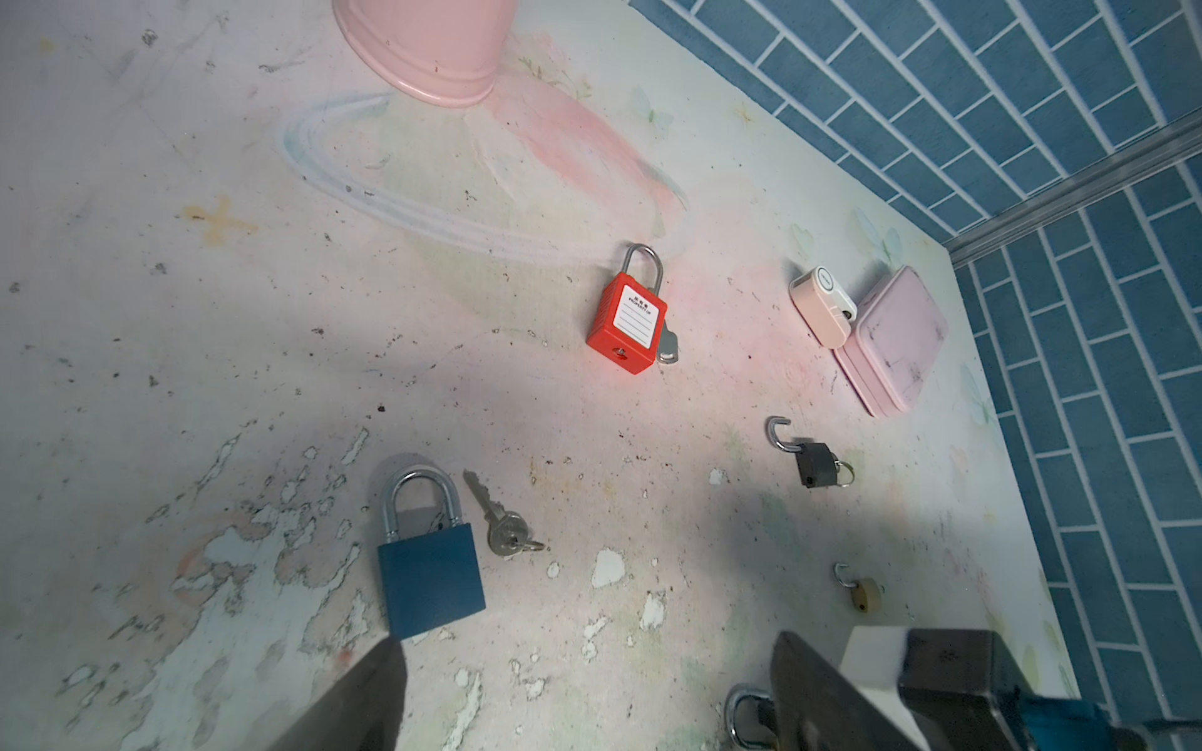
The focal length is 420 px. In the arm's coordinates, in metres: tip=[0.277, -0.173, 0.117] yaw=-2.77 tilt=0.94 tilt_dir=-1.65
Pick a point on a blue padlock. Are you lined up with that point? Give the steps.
Blue padlock: pixel (427, 567)
Spot straight below the gripper: (458, 619)
Offset right in the picture ≈ -0.014 m
Offset up in the picture ≈ 0.018 m
Picture right, in the arm's axes = (cos(yaw), sin(yaw)) = (cos(-2.77), sin(-2.77)) = (-0.932, -0.363)
Picture up, in the arm's axes = (-sin(yaw), cos(yaw)) = (0.363, -0.932)
Move = offset right × picture right + offset up × picture up = -0.014 × (-0.932, -0.363) + 0.018 × (0.363, -0.932) = (0.020, -0.012) m
Goal = tip + move = (0.277, -0.173) + (0.020, -0.012) = (0.297, -0.185) m
Distance to move = √(0.020² + (-0.012)²) = 0.023 m
Lined up (within 0.02 m)? 0.023 ≥ 0.02, so no
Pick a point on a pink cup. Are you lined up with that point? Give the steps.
Pink cup: pixel (427, 42)
Spot straight below the gripper: (458, 619)
Offset right in the picture ≈ -0.047 m
Offset up in the picture ≈ 0.261 m
Picture right, in the arm's axes = (cos(yaw), sin(yaw)) = (cos(-2.77), sin(-2.77)) = (-0.932, -0.363)
Picture up, in the arm's axes = (-sin(yaw), cos(yaw)) = (0.363, -0.932)
Move = offset right × picture right + offset up × picture up = -0.047 × (-0.932, -0.363) + 0.261 × (0.363, -0.932) = (0.139, -0.226) m
Goal = tip + move = (0.277, -0.173) + (0.139, -0.226) = (0.416, -0.399) m
Distance to move = √(0.139² + (-0.226)²) = 0.265 m
Lined up (within 0.02 m)? 0.265 ≥ 0.02, so no
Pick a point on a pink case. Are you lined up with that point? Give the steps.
Pink case: pixel (886, 355)
Spot straight below the gripper: (458, 619)
Offset right in the picture ≈ 0.361 m
Offset up in the picture ≈ 0.188 m
Picture right, in the arm's axes = (cos(yaw), sin(yaw)) = (cos(-2.77), sin(-2.77)) = (-0.932, -0.363)
Picture up, in the arm's axes = (-sin(yaw), cos(yaw)) = (0.363, -0.932)
Move = offset right × picture right + offset up × picture up = 0.361 × (-0.932, -0.363) + 0.188 × (0.363, -0.932) = (-0.268, -0.306) m
Goal = tip + move = (0.277, -0.173) + (-0.268, -0.306) = (0.009, -0.479) m
Distance to move = √((-0.268)² + (-0.306)²) = 0.407 m
Lined up (within 0.02 m)? 0.407 ≥ 0.02, so no
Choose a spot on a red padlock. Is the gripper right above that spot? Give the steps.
Red padlock: pixel (628, 324)
Spot straight below the gripper: (458, 619)
Offset right in the picture ≈ 0.084 m
Offset up in the picture ≈ 0.146 m
Picture right, in the arm's axes = (cos(yaw), sin(yaw)) = (cos(-2.77), sin(-2.77)) = (-0.932, -0.363)
Picture up, in the arm's axes = (-sin(yaw), cos(yaw)) = (0.363, -0.932)
Move = offset right × picture right + offset up × picture up = 0.084 × (-0.932, -0.363) + 0.146 × (0.363, -0.932) = (-0.025, -0.167) m
Goal = tip + move = (0.277, -0.173) + (-0.025, -0.167) = (0.252, -0.340) m
Distance to move = √((-0.025)² + (-0.167)²) = 0.169 m
Lined up (within 0.02 m)? 0.169 ≥ 0.02, so no
